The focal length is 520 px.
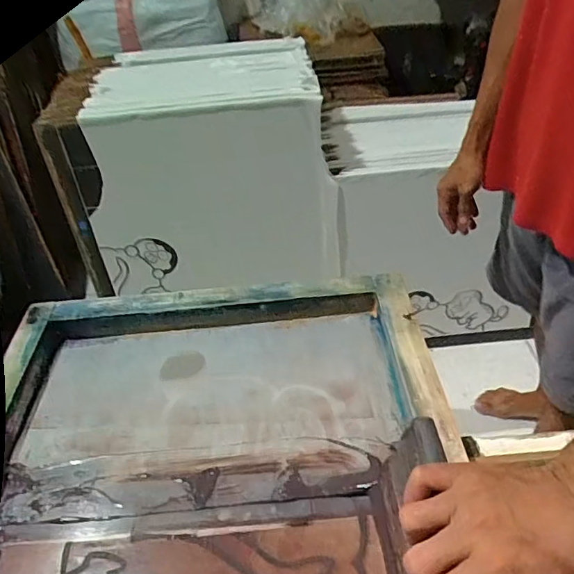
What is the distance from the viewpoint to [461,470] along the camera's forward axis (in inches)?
13.80

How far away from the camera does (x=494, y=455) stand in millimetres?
492

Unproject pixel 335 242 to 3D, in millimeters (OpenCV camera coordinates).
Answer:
(120, -110, 1305)

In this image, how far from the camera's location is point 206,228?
1.226m

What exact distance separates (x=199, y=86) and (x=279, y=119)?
0.619 ft

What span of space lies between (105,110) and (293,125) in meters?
0.366

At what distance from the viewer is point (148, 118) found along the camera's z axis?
3.289 feet

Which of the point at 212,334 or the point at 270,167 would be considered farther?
the point at 270,167

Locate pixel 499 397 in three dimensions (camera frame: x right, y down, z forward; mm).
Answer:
(566, 296, 1400)

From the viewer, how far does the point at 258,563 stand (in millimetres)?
431

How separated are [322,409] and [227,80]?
0.822 m

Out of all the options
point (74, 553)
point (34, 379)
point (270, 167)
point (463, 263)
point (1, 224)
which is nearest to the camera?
point (74, 553)

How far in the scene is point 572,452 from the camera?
13.28 inches

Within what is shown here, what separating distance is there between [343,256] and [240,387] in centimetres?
80.9

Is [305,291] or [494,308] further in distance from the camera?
[494,308]

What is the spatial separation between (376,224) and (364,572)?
971 millimetres

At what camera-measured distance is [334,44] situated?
153.5cm

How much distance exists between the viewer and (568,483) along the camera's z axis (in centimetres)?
32.3

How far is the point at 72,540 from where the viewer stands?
0.453 metres

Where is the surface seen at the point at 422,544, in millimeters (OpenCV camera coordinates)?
(83, 157, 319)

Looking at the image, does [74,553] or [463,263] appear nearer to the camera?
[74,553]

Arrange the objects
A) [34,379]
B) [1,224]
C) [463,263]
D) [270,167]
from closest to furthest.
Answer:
[34,379]
[270,167]
[463,263]
[1,224]

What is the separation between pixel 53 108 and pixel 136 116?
0.187 m
